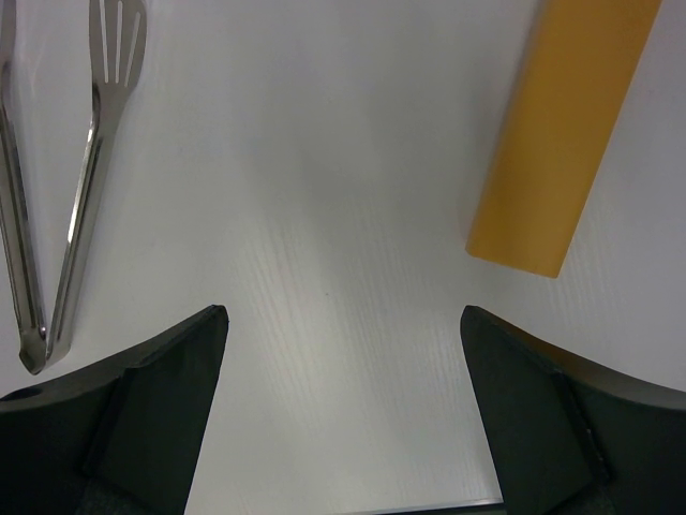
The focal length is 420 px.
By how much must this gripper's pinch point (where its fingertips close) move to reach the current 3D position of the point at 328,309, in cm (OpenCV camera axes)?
(-1.1, 1.2, 13.1)

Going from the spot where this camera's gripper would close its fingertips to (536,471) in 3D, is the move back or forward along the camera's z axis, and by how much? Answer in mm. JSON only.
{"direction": "back", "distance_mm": 57}

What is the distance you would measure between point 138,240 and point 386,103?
0.626 ft

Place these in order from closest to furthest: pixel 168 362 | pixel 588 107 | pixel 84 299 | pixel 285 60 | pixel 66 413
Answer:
1. pixel 66 413
2. pixel 168 362
3. pixel 588 107
4. pixel 285 60
5. pixel 84 299

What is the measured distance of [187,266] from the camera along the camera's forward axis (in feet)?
0.950

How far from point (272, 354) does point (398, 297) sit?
97 mm

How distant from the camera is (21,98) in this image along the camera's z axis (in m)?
0.282

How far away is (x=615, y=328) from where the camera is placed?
0.831 ft

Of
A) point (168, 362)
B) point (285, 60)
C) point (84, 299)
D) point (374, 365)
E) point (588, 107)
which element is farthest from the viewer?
point (84, 299)

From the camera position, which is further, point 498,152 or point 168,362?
point 498,152

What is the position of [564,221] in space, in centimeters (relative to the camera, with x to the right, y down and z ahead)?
(11.7, -2.2, 22.4)

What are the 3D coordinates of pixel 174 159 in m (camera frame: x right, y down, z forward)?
(-0.114, -0.067, 0.274)

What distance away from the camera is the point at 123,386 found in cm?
8.3

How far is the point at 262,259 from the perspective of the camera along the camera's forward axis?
280 mm

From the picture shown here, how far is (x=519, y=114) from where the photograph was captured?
21.9 centimetres

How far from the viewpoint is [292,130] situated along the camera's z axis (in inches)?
10.17

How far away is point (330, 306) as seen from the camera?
0.279 meters

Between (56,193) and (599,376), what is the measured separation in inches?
13.33

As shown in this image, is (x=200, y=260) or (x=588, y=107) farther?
(x=200, y=260)

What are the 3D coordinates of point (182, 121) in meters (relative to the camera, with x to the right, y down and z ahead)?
(-0.106, -0.090, 0.268)

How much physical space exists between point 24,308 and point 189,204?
6.14 inches

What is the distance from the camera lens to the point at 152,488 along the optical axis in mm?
94

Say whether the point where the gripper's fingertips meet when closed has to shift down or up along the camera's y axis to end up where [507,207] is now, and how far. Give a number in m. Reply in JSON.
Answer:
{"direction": "up", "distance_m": 0.049}

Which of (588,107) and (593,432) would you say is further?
(588,107)

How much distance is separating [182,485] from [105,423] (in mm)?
46

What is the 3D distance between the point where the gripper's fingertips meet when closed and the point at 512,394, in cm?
6.4
